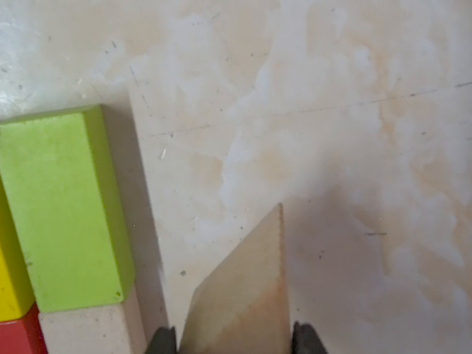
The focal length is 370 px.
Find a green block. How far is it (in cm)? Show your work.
Position in the image: (52, 147)
Edges: (44, 114), (85, 307)
Size in the image = sqrt((85 - 44)**2 + (307 - 114)**2) = 197 px
Actual size ~ 6.2 cm
Depth = focal length * actual size / size in the image = 370 * 6.2 / 197 = 11.6 cm
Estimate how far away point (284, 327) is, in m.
0.08
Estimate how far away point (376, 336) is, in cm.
14.5
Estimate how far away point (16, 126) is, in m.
0.11
